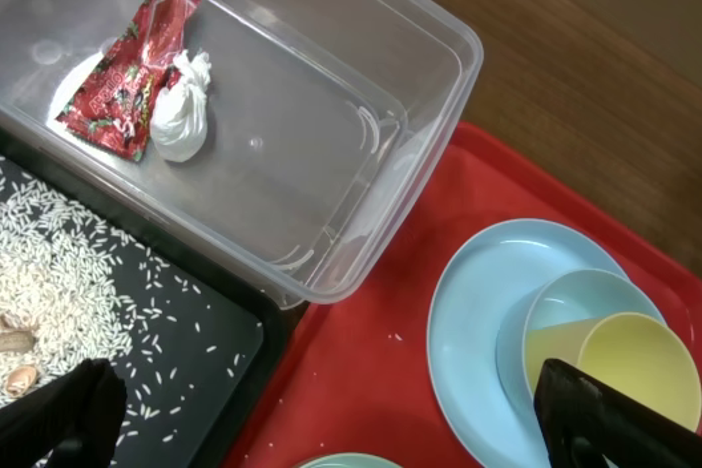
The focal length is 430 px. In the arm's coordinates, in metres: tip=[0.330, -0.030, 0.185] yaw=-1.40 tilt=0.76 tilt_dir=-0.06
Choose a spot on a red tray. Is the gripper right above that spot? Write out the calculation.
Red tray: at (349, 400)
Where the gripper would land: (264, 363)
Offset right in the image ≈ 0.057 m
Offset up in the image ≈ -0.024 m
Image right, in the arm's axes = (cos(yaw), sin(yaw)) = (cos(-1.40), sin(-1.40)) = (0.170, -0.985)
Image up, in the arm's axes = (-sin(yaw), cos(yaw)) = (0.985, 0.170)
Move = offset right × image right + offset up × image up = 0.057 × (0.170, -0.985) + (-0.024) × (0.985, 0.170) = (-0.014, -0.060) m
Target = tip + move = (0.330, -0.030) + (-0.014, -0.060) = (0.316, -0.090) m
Length of the move = √((-0.014)² + (-0.060)²) = 0.062 m
Lined up (within 0.02 m)? 0.062 ≥ 0.02, so no
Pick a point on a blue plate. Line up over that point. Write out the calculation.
Blue plate: at (525, 250)
Where the gripper would land: (264, 363)
Offset right in the image ≈ 0.196 m
Offset up in the image ≈ 0.084 m
Image right, in the arm's axes = (cos(yaw), sin(yaw)) = (cos(-1.40), sin(-1.40)) = (0.170, -0.985)
Image up, in the arm's axes = (-sin(yaw), cos(yaw)) = (0.985, 0.170)
Move = offset right × image right + offset up × image up = 0.196 × (0.170, -0.985) + 0.084 × (0.985, 0.170) = (0.116, -0.179) m
Target = tip + move = (0.330, -0.030) + (0.116, -0.179) = (0.446, -0.209) m
Length of the move = √(0.116² + (-0.179)²) = 0.213 m
Lined up to begin with (within 0.02 m)? 0.213 ≥ 0.02, so no
